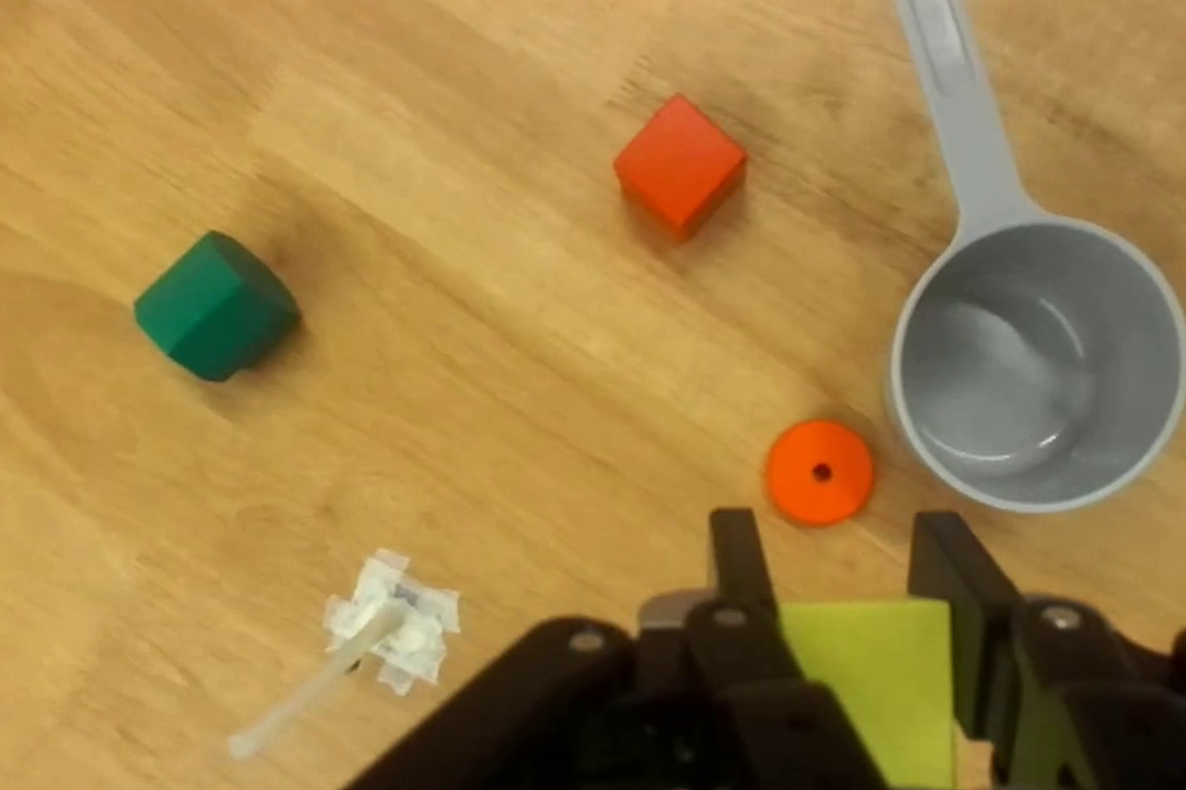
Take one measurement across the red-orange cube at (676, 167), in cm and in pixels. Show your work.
True span ≈ 3.7 cm
Endpoints: (637, 132), (720, 207)
Span in the image = √((720 - 637)² + (207 - 132)²) = 112 px
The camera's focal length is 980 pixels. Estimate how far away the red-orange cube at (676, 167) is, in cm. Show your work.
Depth = focal length × true span / span in the image = 980 × 3.7 / 112 = 32.4 cm
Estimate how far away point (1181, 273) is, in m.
0.342
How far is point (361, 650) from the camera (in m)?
0.346
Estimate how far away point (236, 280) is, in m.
0.326
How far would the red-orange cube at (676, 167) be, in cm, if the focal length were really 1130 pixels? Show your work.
Depth = focal length × true span / span in the image = 1130 × 3.7 / 112 = 37.3 cm
